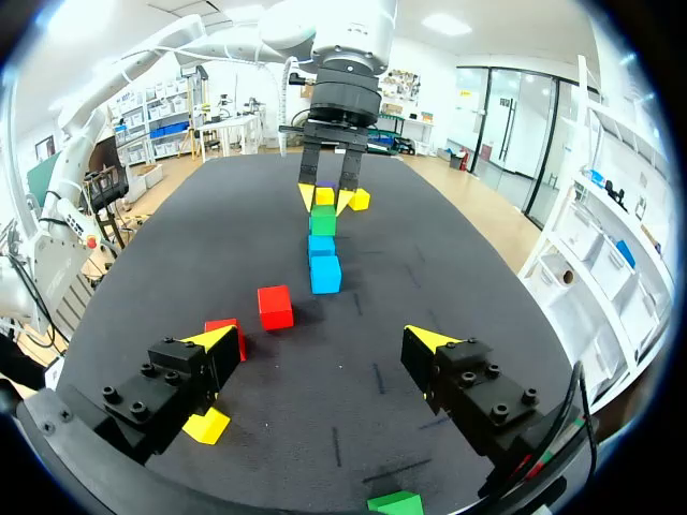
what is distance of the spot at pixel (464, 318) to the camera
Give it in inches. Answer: 9.0 inches
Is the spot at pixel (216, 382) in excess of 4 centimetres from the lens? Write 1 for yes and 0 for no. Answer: 1
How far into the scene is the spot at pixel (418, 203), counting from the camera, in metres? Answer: 0.463 metres
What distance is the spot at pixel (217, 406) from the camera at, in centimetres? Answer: 14.0 centimetres
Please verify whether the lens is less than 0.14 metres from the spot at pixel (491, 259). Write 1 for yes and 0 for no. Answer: 0
